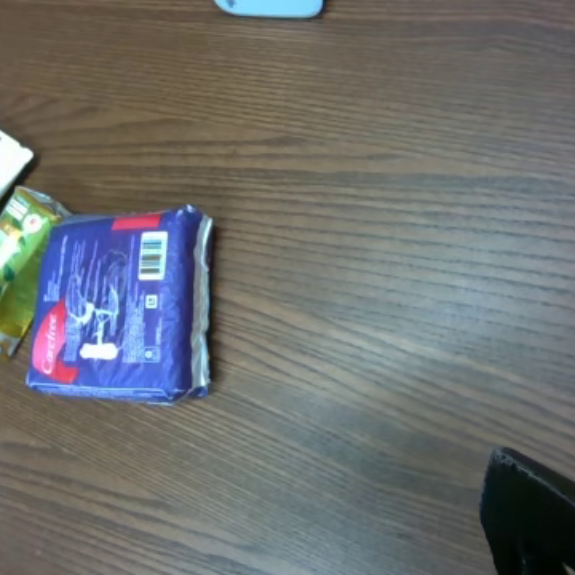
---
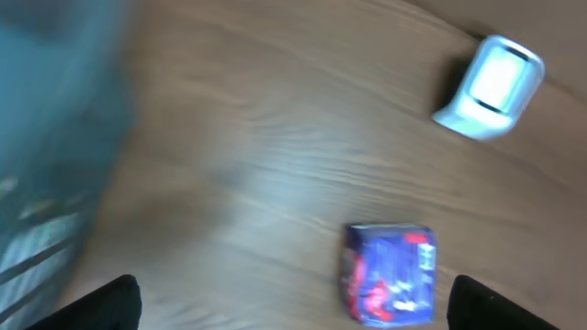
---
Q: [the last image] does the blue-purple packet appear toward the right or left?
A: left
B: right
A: B
